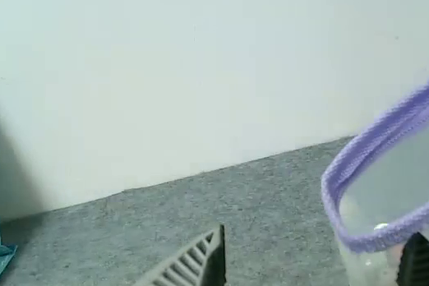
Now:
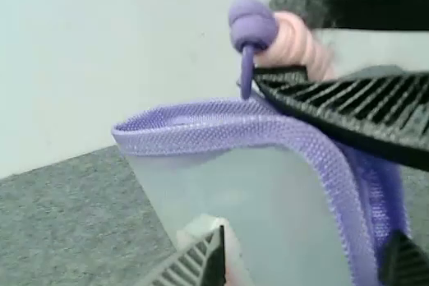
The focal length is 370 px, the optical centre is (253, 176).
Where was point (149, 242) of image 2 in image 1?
[321, 253]
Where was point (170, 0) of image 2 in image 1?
[361, 3]
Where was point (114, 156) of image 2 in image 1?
[290, 161]
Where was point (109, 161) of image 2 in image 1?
[285, 166]
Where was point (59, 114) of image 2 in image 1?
[246, 119]
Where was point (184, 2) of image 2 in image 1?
[376, 3]
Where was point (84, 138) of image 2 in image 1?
[264, 143]
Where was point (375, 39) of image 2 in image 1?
out of view
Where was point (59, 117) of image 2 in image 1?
[245, 122]
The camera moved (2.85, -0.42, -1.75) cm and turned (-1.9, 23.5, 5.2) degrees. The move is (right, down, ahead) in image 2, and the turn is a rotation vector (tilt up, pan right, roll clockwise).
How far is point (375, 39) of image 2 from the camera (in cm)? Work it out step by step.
Match in image 1: out of view, so can't triangulate
Depth by eye: about 76.6 cm
